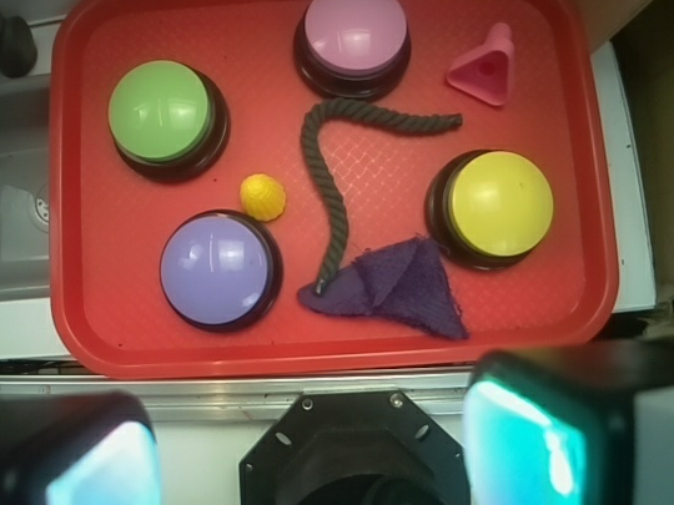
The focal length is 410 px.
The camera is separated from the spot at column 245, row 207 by eleven inches.
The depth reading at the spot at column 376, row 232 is twelve inches.
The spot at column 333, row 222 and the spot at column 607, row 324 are nine inches apart.
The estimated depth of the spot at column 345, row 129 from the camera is twelve inches.
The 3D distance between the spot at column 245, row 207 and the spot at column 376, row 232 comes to four inches.
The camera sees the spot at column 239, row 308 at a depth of eleven inches.
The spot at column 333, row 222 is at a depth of twelve inches.
